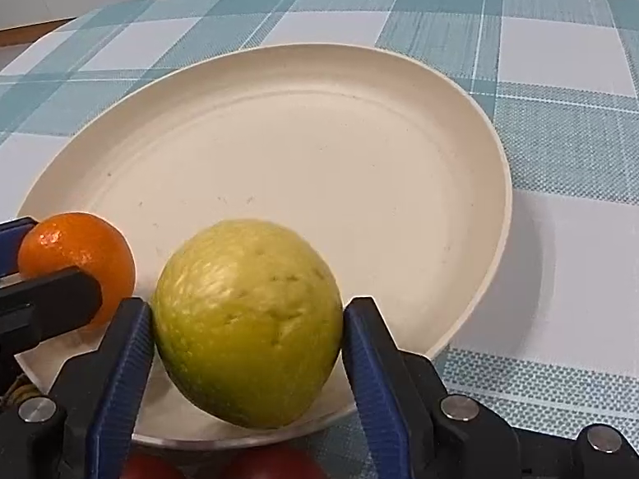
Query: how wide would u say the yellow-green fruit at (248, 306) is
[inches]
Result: 1.7 in
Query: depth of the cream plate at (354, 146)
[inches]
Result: 9.0 in
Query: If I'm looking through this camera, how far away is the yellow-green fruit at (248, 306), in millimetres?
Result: 101 mm
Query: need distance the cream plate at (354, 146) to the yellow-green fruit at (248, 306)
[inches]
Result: 5.6 in
